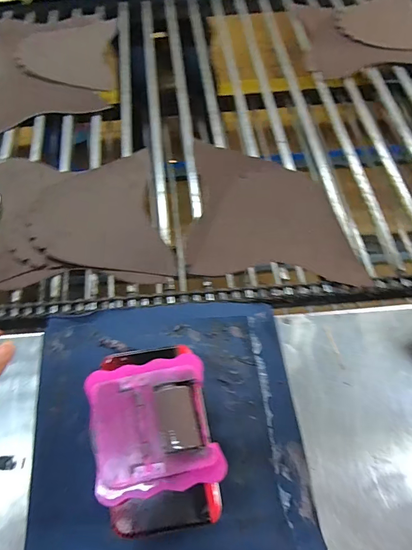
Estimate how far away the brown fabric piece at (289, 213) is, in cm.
59.3
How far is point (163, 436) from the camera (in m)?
0.310
